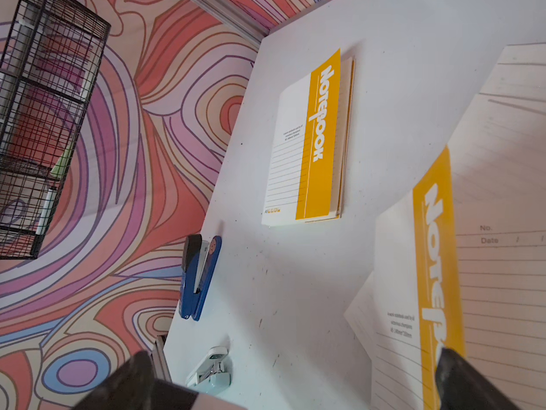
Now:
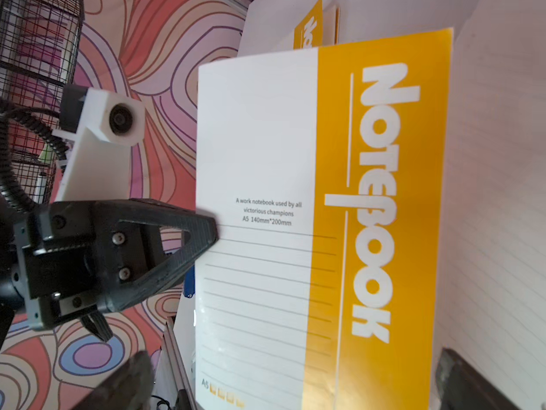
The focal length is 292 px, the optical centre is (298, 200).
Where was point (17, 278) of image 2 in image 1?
moved
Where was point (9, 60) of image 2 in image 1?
[29, 74]
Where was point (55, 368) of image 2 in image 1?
[37, 385]
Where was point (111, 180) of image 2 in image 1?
moved
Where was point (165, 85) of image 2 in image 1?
[176, 107]
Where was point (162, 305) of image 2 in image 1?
[152, 324]
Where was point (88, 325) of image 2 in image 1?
moved
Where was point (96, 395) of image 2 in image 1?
on the gripper
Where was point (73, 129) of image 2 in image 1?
moved
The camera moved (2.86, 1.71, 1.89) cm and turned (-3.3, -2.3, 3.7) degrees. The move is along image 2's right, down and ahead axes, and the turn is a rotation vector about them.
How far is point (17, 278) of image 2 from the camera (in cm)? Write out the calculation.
Match in image 1: it moved, so can't triangulate
Depth by eye ~ 20.0 cm
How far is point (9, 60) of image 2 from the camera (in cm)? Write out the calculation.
Match in image 1: (29, 74)
Lens distortion: small, but non-square pixels can throw off triangulation
Depth by eye ~ 47.3 cm
